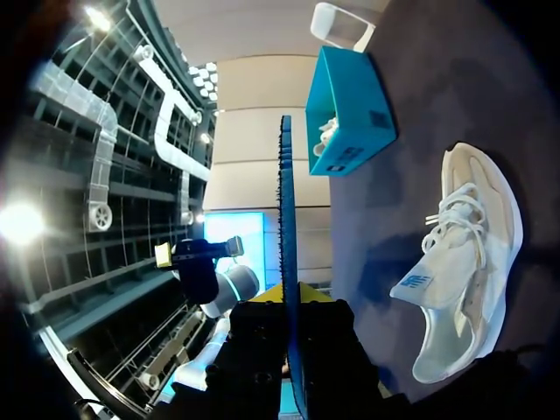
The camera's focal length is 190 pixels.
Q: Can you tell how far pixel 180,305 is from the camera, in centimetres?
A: Approximately 536 centimetres.
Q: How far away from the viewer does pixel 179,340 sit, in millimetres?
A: Approximately 4410 millimetres.
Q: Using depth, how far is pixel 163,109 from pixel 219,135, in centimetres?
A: Approximately 327 centimetres.
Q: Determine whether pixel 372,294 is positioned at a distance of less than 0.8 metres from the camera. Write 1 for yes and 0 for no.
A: 1
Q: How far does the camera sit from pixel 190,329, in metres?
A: Approximately 5.16 metres.
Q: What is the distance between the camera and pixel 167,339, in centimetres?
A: Approximately 399 centimetres.
